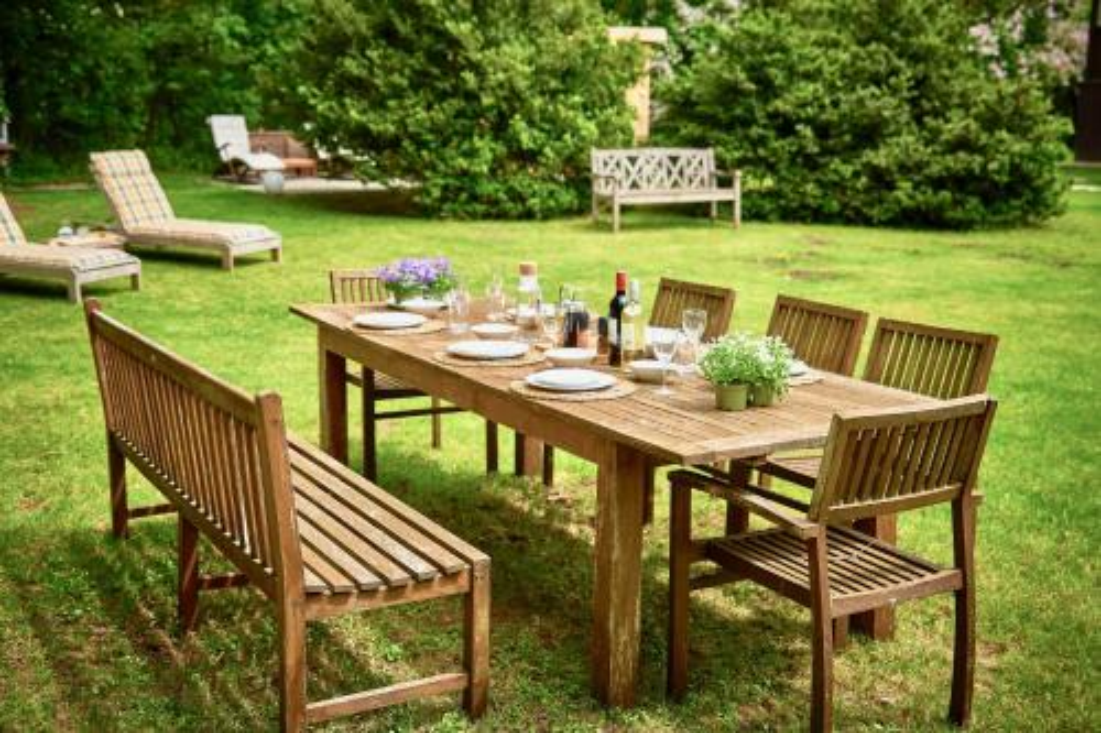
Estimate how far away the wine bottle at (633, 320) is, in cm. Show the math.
Edge pixels: (629, 277), (634, 358)
Actual span: about 28.6 cm
Span in pixels = sqrt((634 - 629)^2 + (358 - 277)^2) = 81 px
Focal length: about 1270 px
Depth = focal length * actual span / span in pixels = 1270 * 28.6 / 81 = 448.4 cm
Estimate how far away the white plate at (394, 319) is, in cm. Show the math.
Edge pixels: (353, 320), (427, 320)
Actual span: about 29.8 cm
Span in pixels = 427 - 353 = 74 px
Depth = focal length * actual span / span in pixels = 1270 * 29.8 / 74 = 511.4 cm
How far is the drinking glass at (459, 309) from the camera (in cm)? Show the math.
Edge pixels: (458, 288), (458, 336)
Actual span: about 19.3 cm
Span in pixels = 336 - 288 = 48 px
Depth = focal length * actual span / span in pixels = 1270 * 19.3 / 48 = 510.6 cm
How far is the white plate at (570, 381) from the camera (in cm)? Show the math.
Edge pixels: (524, 379), (617, 379)
Actual span: about 29.4 cm
Span in pixels = 617 - 524 = 93 px
Depth = focal length * actual span / span in pixels = 1270 * 29.4 / 93 = 401.5 cm
